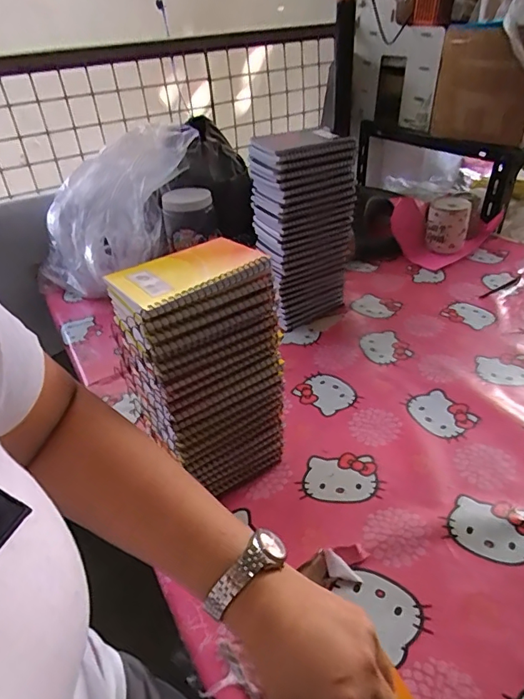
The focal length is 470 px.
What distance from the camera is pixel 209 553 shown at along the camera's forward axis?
31.7 cm

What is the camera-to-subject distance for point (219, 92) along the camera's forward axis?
111.7cm

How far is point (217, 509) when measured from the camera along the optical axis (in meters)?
0.347

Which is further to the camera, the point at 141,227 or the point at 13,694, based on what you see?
the point at 141,227

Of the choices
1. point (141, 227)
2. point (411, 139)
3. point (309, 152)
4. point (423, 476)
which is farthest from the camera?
point (411, 139)

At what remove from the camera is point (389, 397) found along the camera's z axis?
638mm

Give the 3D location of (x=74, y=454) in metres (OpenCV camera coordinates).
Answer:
(-0.137, 0.076, 0.340)

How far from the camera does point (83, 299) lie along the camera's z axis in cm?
91.5

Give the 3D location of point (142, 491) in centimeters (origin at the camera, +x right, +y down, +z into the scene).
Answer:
(-8.6, 10.2, 33.5)

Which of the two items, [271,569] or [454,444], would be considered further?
[454,444]

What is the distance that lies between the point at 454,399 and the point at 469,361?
0.310ft

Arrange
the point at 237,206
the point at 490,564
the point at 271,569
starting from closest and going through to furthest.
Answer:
the point at 271,569 → the point at 490,564 → the point at 237,206

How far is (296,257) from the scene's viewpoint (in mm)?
726

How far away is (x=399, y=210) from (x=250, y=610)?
0.932 metres

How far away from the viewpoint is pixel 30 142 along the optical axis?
0.937 m

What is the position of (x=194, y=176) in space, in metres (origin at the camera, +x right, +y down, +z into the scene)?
(-0.139, -0.354, 0.954)

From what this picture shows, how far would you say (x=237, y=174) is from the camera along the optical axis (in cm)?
95.8

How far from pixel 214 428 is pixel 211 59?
3.134ft

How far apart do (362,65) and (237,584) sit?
1.316 meters

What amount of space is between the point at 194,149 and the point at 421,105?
596 millimetres

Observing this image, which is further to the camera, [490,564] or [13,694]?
[490,564]

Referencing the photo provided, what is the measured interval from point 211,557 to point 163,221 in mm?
759

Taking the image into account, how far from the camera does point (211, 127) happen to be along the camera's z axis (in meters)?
0.995
